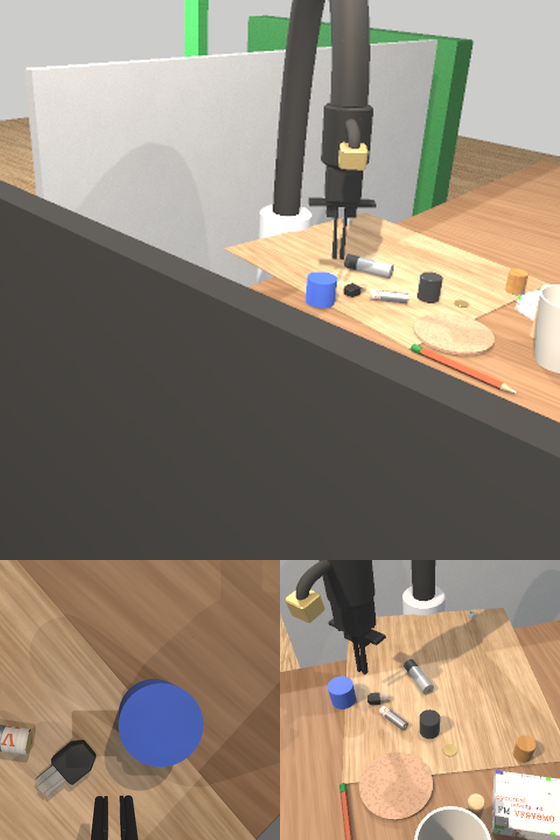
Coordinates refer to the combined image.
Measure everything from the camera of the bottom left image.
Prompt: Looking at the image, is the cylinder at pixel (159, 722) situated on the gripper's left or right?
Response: right

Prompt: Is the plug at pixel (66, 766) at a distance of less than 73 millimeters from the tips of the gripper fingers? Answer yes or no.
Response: yes

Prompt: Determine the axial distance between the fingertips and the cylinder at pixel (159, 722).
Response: 0.7 inches

